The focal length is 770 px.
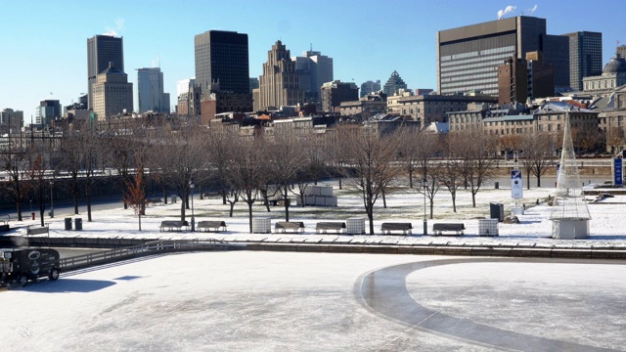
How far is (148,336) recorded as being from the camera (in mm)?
23453

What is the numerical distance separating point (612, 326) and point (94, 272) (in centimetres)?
2304

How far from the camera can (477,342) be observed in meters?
21.8

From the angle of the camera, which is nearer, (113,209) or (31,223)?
(31,223)

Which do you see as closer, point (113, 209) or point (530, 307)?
point (530, 307)

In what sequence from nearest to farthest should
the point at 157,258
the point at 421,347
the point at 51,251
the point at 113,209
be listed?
the point at 421,347 → the point at 51,251 → the point at 157,258 → the point at 113,209

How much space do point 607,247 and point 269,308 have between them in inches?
735

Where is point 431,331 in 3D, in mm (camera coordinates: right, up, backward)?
(3556, -4668, -23031)

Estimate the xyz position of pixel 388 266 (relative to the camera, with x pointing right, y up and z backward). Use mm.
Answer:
(3416, -4077, -34688)

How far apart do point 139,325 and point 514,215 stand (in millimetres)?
32055

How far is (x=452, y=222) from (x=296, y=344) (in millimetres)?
29543

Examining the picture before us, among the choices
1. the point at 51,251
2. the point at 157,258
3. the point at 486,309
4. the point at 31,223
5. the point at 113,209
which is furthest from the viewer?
the point at 113,209

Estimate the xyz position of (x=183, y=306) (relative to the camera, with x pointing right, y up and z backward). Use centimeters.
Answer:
(-461, -465, -2739)

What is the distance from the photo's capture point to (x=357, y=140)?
2472 inches

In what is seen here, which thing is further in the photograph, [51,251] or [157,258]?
[157,258]

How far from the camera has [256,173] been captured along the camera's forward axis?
205 ft

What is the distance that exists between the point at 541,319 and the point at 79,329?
48.1ft

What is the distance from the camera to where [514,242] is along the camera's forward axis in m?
39.1

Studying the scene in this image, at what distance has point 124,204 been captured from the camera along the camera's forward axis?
72125 mm

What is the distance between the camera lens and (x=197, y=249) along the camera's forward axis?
42.7 m

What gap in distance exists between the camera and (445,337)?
2239cm

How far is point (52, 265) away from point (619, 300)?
23061 millimetres

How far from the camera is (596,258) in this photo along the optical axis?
35.5m
